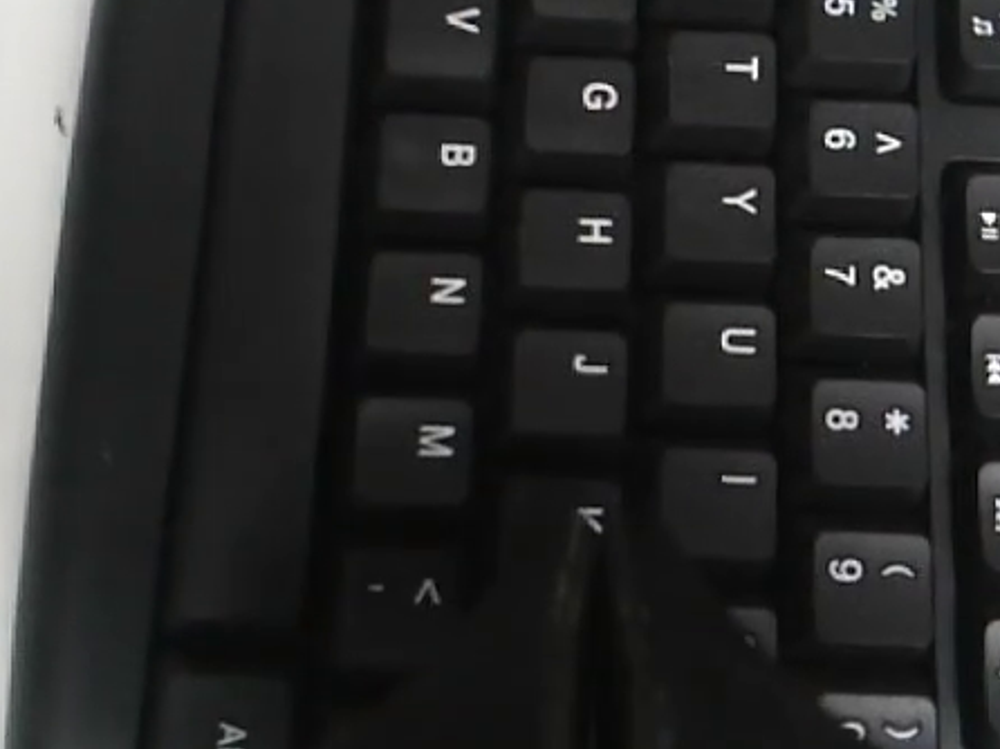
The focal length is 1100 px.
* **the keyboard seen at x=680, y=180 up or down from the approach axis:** up
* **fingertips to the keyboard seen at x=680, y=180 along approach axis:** 4 cm
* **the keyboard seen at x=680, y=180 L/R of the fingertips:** right
